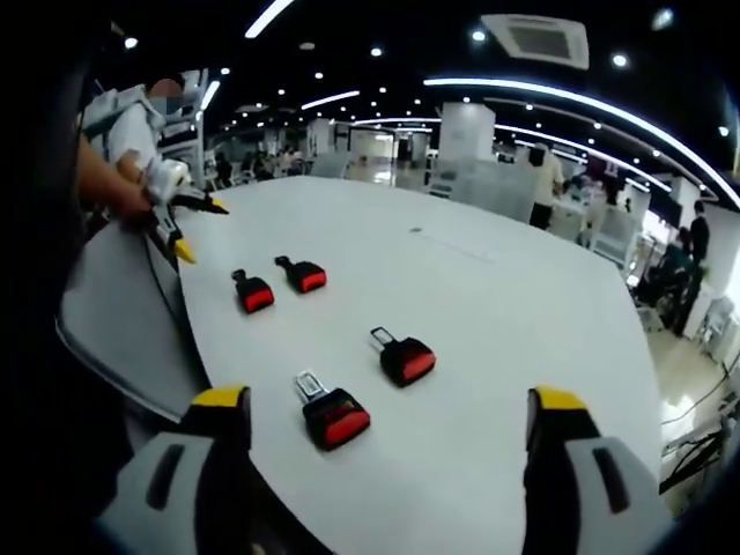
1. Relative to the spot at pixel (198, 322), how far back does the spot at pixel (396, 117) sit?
Approximately 519.6 cm
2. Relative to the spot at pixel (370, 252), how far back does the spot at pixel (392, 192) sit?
Approximately 72.8 cm
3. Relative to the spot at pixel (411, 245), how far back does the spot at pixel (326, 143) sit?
Approximately 537.5 cm
